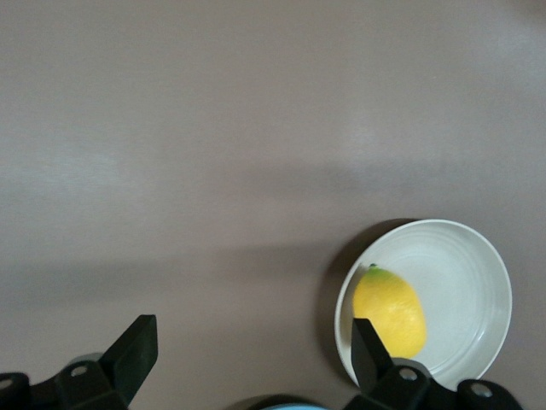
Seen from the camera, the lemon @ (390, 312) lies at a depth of twenty-nine centimetres.
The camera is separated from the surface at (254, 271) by thirty-three centimetres.
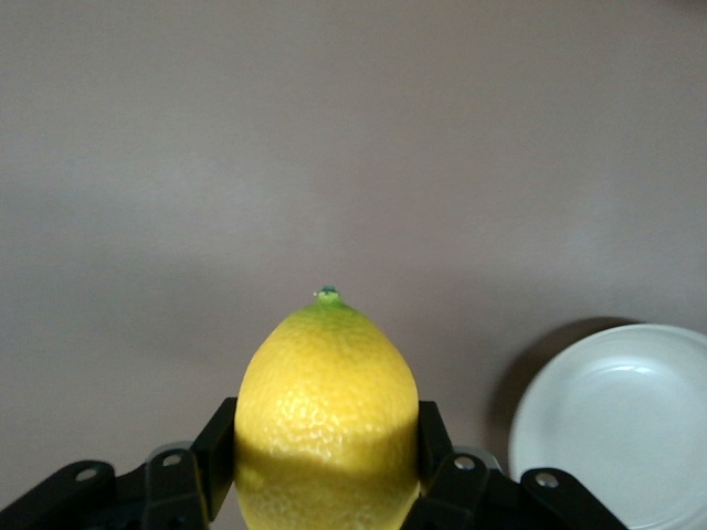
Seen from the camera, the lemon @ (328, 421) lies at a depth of twelve centimetres.
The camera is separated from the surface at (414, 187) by thirty-five centimetres.
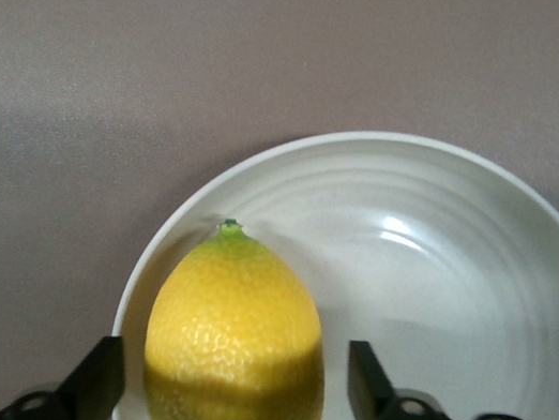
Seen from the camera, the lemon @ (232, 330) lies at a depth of twelve centimetres.
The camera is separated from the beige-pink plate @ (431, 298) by eighteen centimetres.
